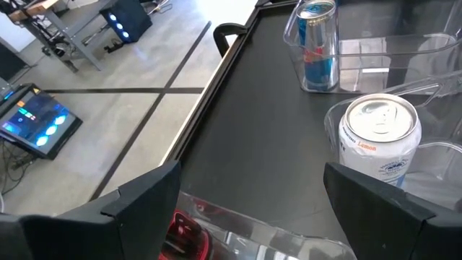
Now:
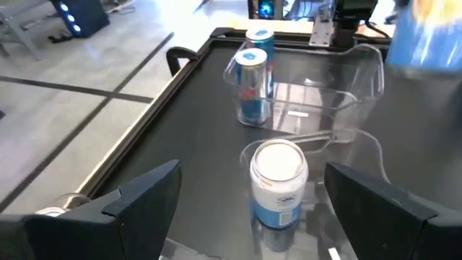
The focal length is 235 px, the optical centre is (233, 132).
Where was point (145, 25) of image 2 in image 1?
[184, 18]
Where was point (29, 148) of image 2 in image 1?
[105, 148]
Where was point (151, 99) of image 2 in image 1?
[201, 88]
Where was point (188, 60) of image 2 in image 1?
[236, 36]
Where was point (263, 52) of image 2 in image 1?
[328, 2]
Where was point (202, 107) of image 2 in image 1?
[260, 81]
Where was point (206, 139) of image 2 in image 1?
[270, 113]
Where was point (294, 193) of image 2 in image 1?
[404, 158]
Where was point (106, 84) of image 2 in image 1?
[158, 81]
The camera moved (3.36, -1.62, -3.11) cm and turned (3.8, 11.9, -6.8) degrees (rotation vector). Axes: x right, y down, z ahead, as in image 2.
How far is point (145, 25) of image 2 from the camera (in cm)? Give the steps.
Same point in image 1: (184, 18)
Lens distortion: small
With the camera's turn undone = (184, 18) rotated by (-3.8, -11.9, 6.8) degrees = (146, 22)
Parallax in y = 22 - 25 = -3 px, too small to triangulate
Depth by eye ≈ 300.7 cm
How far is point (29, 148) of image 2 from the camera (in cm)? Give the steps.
Same point in image 1: (105, 148)
Lens distortion: small
With the camera's turn undone = (105, 148) rotated by (-3.8, -11.9, 6.8) degrees = (29, 146)
Parallax in y = 146 - 148 = -2 px, too small to triangulate
Depth by eye ≈ 172.1 cm
